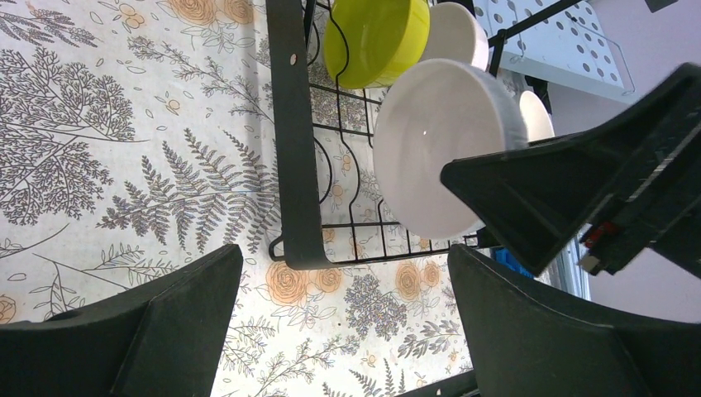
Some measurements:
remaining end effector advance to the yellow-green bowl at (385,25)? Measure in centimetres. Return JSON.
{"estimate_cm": 24.5}
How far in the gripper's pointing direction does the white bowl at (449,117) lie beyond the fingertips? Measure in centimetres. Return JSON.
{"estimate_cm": 12.6}
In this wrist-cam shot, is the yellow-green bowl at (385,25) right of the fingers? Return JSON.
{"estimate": true}
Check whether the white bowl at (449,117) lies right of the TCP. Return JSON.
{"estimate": true}
